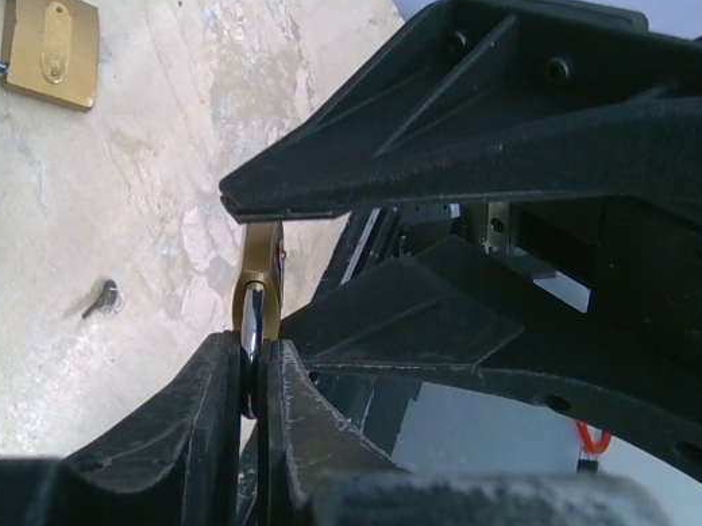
Estimate the real-world distance between the surface at (640, 147) and the surface at (263, 286). Give it in mm. 84
between the surface at (471, 252) and the surface at (640, 286) which is further from camera surface at (471, 252)
what is distance of the surface at (640, 147) to the camera
Give it in mm. 109
Tell me which of the surface at (131, 239) and the surface at (278, 246) sits nearer to the lens. surface at (278, 246)
how far is the surface at (640, 286) from the surface at (131, 239) in real life
Give it in mm. 287
Let me check the distance from the surface at (471, 252) to the surface at (278, 246). Give it in mm. 70
